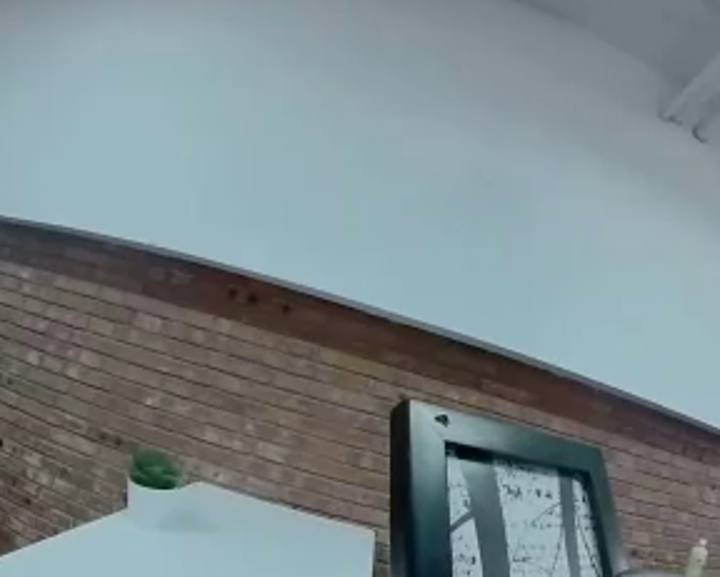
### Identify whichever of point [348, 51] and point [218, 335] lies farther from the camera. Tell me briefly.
I think point [348, 51].

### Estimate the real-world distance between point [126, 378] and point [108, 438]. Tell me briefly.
Roughly 8.3 inches in a straight line.

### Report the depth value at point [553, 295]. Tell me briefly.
Approximately 44.8 inches.

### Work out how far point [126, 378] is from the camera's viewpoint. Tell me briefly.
The camera is 46.6 inches from point [126, 378].

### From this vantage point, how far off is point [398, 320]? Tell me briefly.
45.2 inches, roughly.

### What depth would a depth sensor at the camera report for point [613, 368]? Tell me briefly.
Point [613, 368] sits about 42.1 inches away.

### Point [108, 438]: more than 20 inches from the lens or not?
yep

